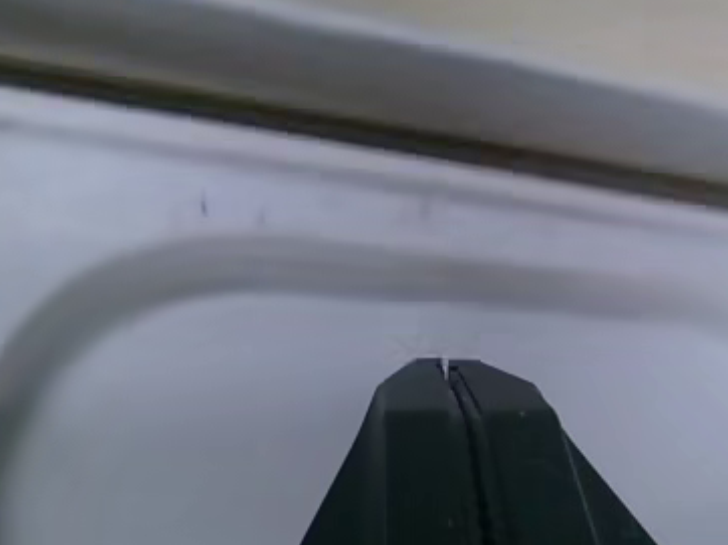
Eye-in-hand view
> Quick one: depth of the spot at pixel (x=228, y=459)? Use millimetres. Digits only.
91
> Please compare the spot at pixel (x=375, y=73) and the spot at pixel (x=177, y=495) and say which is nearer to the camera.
spot at pixel (x=177, y=495)
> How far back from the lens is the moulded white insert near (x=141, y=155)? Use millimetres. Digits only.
101
